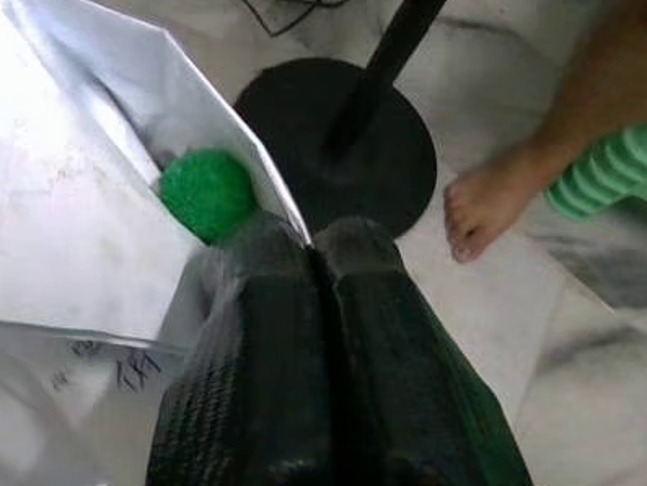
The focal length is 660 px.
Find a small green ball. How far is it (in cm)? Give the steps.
Location: (204, 193)
Endpoints: (176, 219), (240, 161)
Size in pixels = sqrt((240 - 176)^2 + (219 - 161)^2) = 86 px
Actual size ≈ 1.5 cm
Distance = focal length * actual size / size in pixels = 660 * 1.5 / 86 = 11.5 cm
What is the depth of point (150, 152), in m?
0.12
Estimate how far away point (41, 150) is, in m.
0.11
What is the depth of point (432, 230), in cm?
89.6
